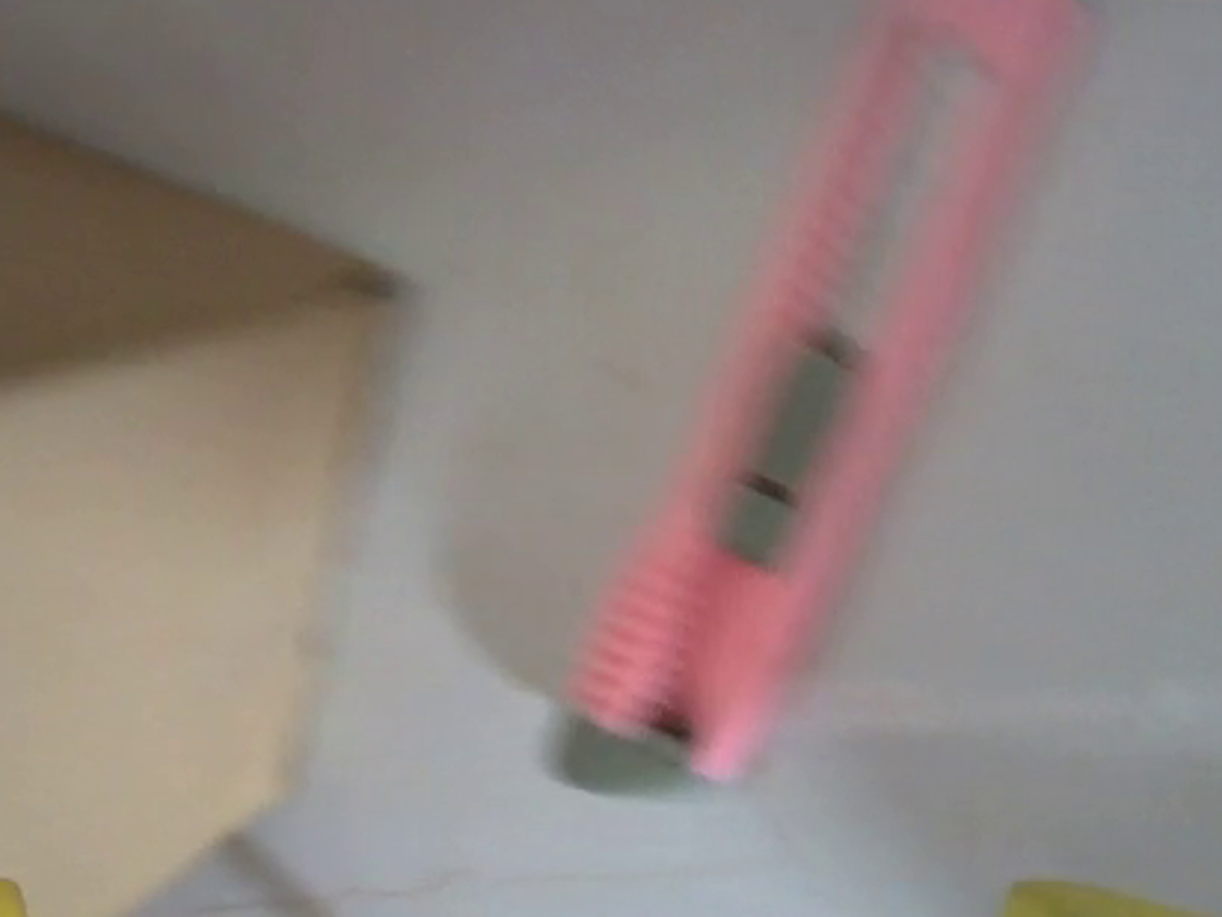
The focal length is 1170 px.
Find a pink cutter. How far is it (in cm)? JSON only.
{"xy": [728, 586], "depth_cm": 20.4}
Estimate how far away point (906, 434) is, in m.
0.191
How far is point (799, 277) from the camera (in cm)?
19.1
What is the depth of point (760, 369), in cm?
19.5
